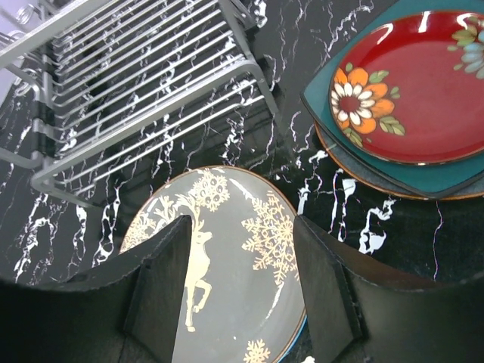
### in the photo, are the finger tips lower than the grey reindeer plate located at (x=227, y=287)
no

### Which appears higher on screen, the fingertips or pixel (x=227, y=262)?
the fingertips

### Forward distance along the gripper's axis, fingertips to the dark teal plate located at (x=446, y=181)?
approx. 6.8 cm

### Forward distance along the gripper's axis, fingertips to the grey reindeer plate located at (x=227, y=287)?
approx. 2.8 cm

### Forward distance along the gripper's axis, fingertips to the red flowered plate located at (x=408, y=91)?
approx. 15.8 cm

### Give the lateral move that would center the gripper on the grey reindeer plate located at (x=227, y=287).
left: 1.6 cm

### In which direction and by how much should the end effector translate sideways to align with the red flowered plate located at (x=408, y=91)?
right: 15.3 cm

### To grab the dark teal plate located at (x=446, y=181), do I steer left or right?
right

